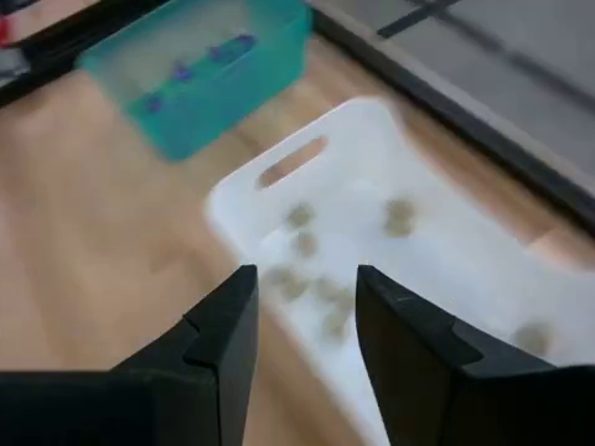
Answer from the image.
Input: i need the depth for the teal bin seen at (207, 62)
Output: The distance from the camera to the teal bin seen at (207, 62) is 428 millimetres.
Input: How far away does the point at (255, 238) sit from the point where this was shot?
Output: Relative to the camera, the point at (255, 238) sits at a depth of 303 millimetres.
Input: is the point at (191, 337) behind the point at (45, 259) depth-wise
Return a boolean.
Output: False
